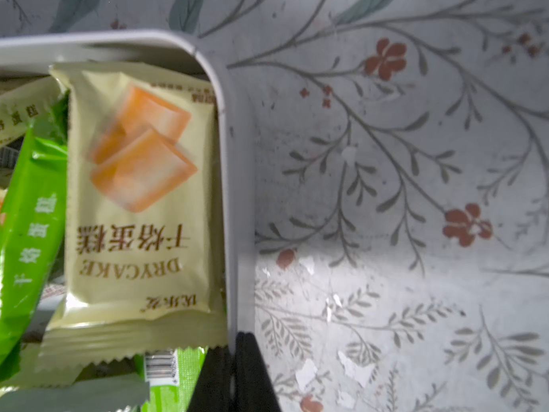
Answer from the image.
depth excess of the spot at (486, 403) over the spot at (545, 102) - 3 centimeters.
depth excess of the spot at (284, 199) over the spot at (42, 163) - 5 centimeters.
the spot at (531, 13) distance from viewpoint - 12 centimeters.
camera-to-spot at (316, 75) distance - 12 centimeters.
lens-to-spot at (346, 255) distance - 14 centimeters.
3D distance between the spot at (545, 102) and the spot at (42, 163) - 19 centimeters.
